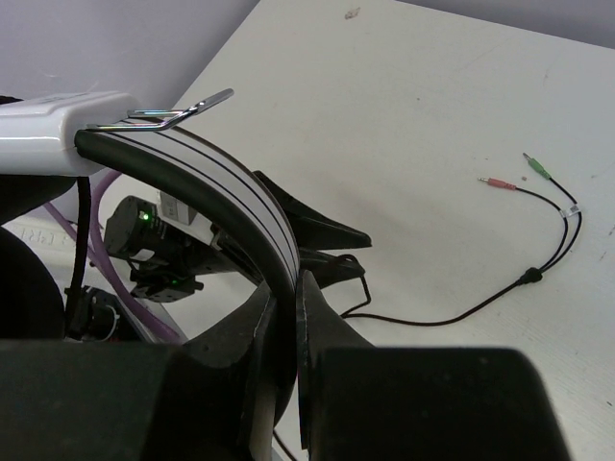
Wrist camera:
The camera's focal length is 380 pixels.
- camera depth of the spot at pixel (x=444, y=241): 499 mm
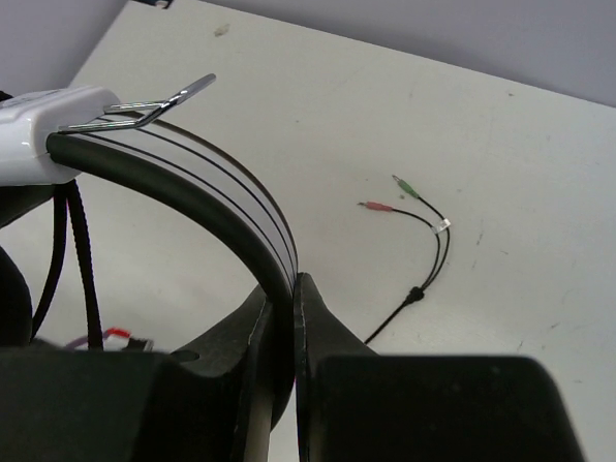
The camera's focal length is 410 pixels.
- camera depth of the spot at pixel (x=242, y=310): 104 mm
